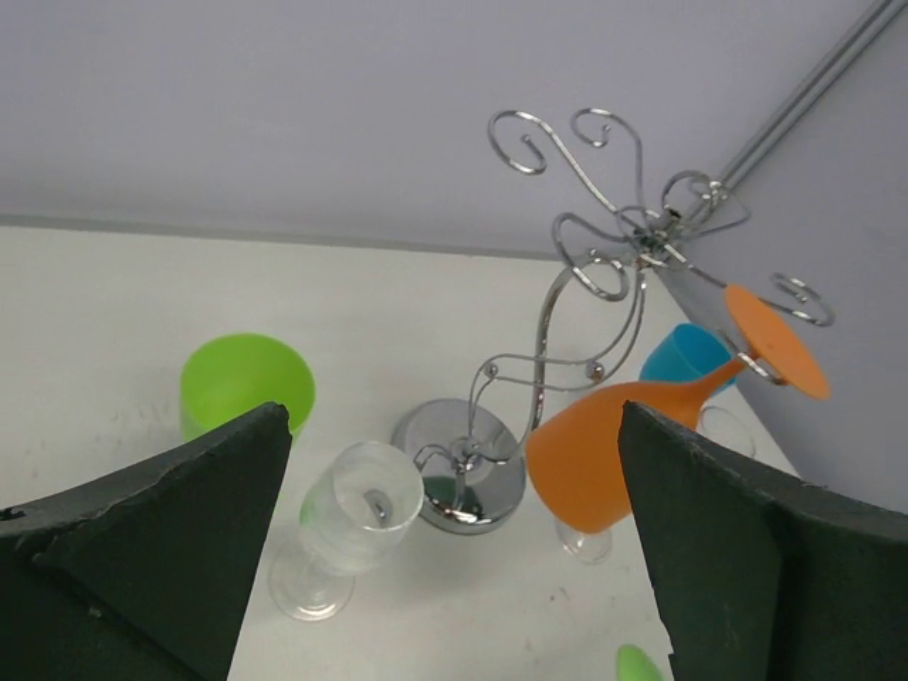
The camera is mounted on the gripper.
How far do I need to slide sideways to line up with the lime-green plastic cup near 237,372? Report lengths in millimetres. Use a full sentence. I need to move sideways to line up with the lime-green plastic cup near 237,372, and the move is 156 millimetres left.
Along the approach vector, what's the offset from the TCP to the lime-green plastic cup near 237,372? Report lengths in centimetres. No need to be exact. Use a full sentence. The fingertips would draw level with the lime-green plastic cup near 237,372 after a forward move of 15 centimetres.
